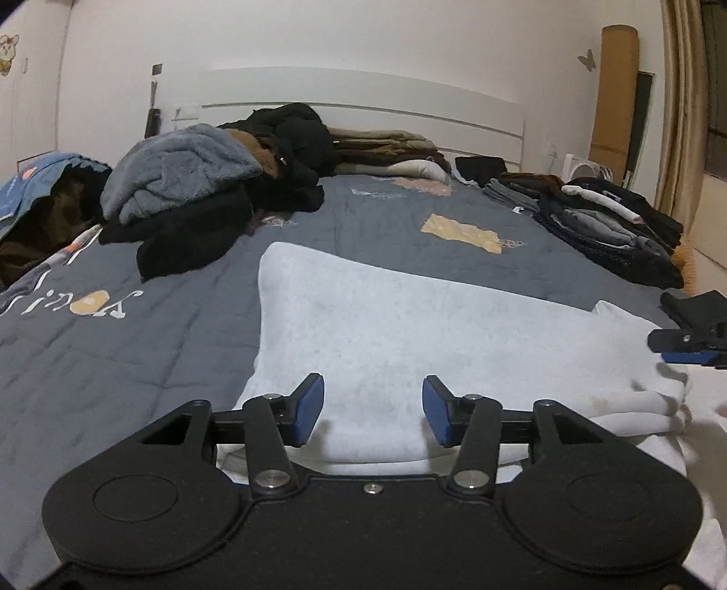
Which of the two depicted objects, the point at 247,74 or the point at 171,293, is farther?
the point at 247,74

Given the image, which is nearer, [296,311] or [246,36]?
[296,311]

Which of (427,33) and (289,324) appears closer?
(289,324)

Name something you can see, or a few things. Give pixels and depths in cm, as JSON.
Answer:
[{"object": "grey quilt", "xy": [136, 345], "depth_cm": 28.8}, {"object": "white headboard", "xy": [364, 95], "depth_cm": 146.1}]

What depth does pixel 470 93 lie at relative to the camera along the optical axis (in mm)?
1524

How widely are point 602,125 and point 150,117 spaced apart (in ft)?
8.585

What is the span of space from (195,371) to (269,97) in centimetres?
157.4

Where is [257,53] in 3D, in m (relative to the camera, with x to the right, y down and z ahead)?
(-0.585, -1.238, 1.309)

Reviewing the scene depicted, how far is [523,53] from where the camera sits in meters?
1.441

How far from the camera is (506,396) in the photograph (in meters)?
0.195

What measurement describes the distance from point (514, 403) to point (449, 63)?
184.3cm

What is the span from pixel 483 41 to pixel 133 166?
1805mm

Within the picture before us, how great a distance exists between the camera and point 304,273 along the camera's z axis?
0.308 m

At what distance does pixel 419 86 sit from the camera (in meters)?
1.475

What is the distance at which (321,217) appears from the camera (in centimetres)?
74.6

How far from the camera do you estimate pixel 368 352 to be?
229mm

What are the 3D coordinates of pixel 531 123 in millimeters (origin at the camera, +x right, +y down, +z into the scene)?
(927, -1031, 1650)

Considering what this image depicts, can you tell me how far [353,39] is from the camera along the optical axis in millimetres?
1341
